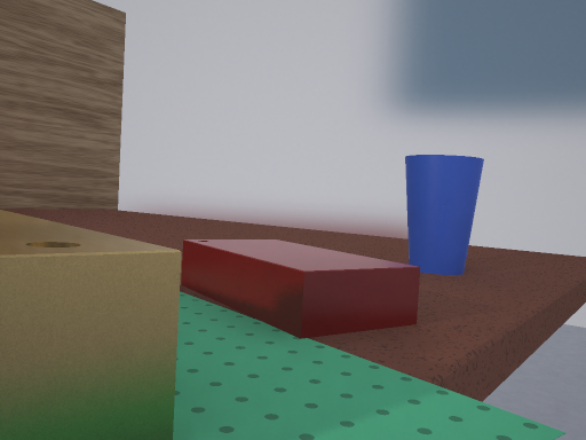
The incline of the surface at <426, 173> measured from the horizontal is 84°.
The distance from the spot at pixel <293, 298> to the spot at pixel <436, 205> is 27.7 centimetres.
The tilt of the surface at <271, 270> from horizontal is 89°.
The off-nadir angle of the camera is 87°.
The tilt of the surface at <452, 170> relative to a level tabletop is 84°.
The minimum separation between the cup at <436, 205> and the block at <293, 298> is 16.2 centimetres.
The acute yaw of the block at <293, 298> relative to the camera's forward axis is 34°.
